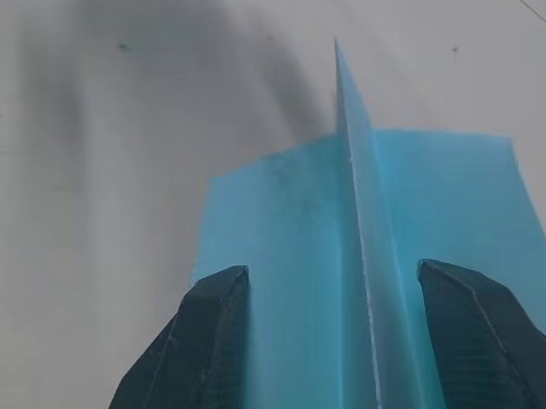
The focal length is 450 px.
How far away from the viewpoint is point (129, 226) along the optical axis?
126 mm

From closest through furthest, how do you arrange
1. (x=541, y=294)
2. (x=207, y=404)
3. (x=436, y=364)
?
(x=207, y=404), (x=436, y=364), (x=541, y=294)

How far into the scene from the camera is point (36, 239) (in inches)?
4.68

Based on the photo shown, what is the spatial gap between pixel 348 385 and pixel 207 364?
3.6 cm

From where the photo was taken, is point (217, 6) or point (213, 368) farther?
point (217, 6)

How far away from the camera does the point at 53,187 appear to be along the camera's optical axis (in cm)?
13.1

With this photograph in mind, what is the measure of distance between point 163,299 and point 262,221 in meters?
0.03

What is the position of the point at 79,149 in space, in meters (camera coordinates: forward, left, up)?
(0.143, 0.060, 0.017)

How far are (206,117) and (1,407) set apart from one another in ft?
0.34

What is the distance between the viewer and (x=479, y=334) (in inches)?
2.66

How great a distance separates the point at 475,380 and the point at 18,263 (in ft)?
0.35

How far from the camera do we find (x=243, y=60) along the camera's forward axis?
0.18 meters

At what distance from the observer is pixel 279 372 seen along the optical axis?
9.2cm

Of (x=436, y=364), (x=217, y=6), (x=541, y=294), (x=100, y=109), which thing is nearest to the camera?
(x=436, y=364)

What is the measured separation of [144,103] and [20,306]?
81mm

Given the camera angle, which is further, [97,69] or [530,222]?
[97,69]

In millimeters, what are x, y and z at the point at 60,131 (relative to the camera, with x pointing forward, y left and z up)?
(147, 67, 23)

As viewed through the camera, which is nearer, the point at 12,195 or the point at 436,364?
the point at 436,364

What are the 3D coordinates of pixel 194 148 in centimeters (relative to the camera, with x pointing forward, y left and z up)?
(14.9, 2.5, 1.8)

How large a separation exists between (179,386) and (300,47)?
0.541ft

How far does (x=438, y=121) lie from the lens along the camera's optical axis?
0.572 feet

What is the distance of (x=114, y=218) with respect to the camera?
0.13 m

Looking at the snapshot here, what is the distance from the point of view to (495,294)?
72 mm
